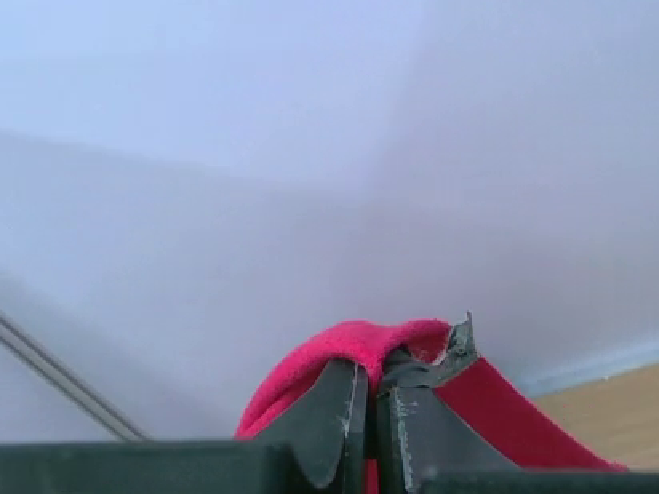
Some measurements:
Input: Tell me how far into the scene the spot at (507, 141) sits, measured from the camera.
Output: 0.707m
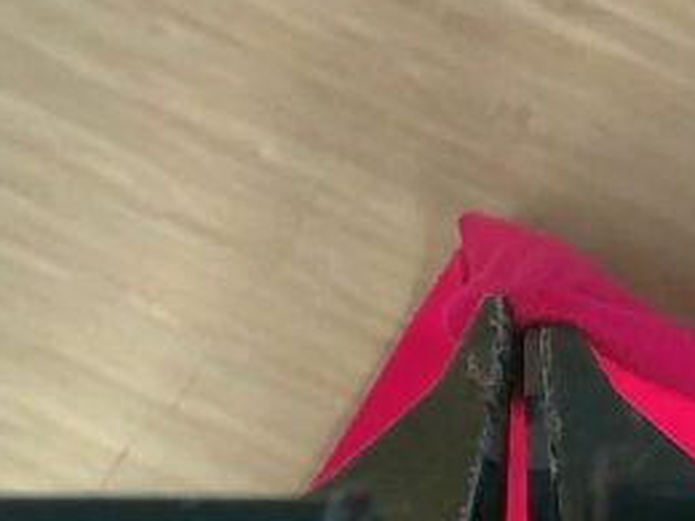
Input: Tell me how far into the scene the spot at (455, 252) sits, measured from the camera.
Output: 0.276m
